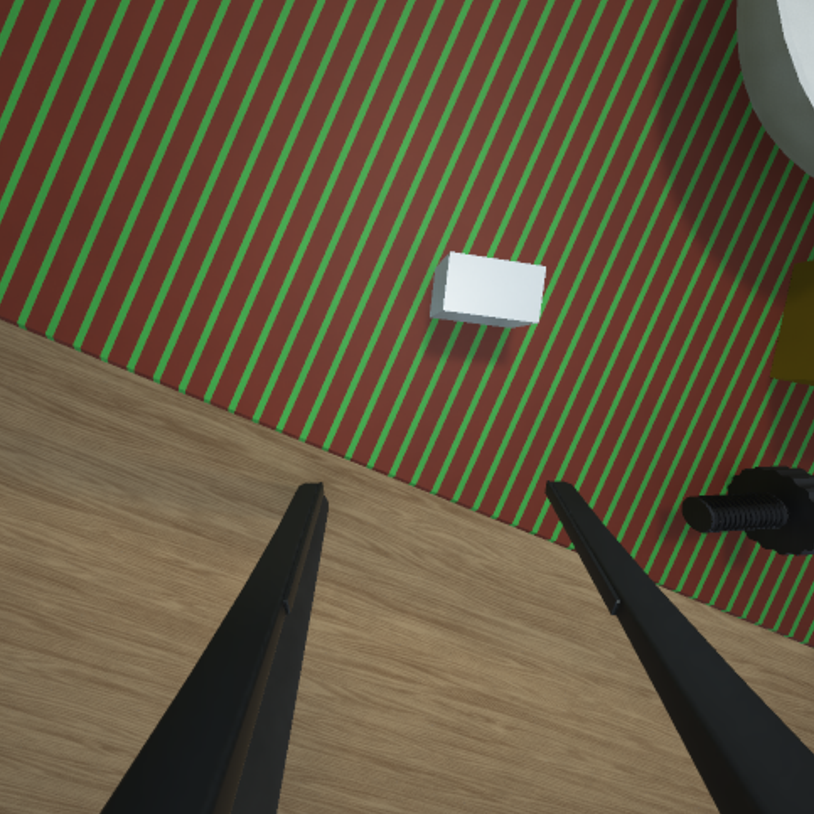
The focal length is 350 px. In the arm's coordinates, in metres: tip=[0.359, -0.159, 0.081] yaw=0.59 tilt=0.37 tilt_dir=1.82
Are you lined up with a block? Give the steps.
Block: pixel (487, 290)
Spot straight below the gripper: (408, 445)
Offset right in the picture: about 0.027 m
Offset up in the picture: about 0.066 m
Picture right, in the arm's axes = (cos(yaw), sin(yaw)) = (cos(0.59), sin(0.59)) = (0.831, 0.556)
Picture up, in the arm's axes = (-sin(yaw), cos(yaw)) = (-0.556, 0.831)
Move = offset right * picture right + offset up * picture up = 0.027 * (0.831, 0.556) + 0.066 * (-0.556, 0.831) = (-0.014, 0.070) m
Target = tip + move = (0.359, -0.159) + (-0.014, 0.070) = (0.345, -0.089) m
Distance to move = sqrt((-0.014)^2 + 0.070^2) = 0.071 m
Lined up (within 0.02 m)? 0.071 >= 0.02, so no
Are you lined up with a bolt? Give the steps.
Bolt: pixel (776, 508)
Spot straight below the gripper: (408, 445)
Offset right in the picture: about 0.161 m
Offset up in the picture: about -0.028 m
Picture right, in the arm's axes = (cos(yaw), sin(yaw)) = (cos(0.59), sin(0.59)) = (0.831, 0.556)
Picture up, in the arm's axes = (-sin(yaw), cos(yaw)) = (-0.556, 0.831)
Move = offset right * picture right + offset up * picture up = 0.161 * (0.831, 0.556) + (-0.028) * (-0.556, 0.831) = (0.149, 0.066) m
Target = tip + move = (0.359, -0.159) + (0.149, 0.066) = (0.508, -0.093) m
Distance to move = sqrt(0.149^2 + 0.066^2) = 0.163 m
Lined up (within 0.02 m)? 0.163 >= 0.02, so no
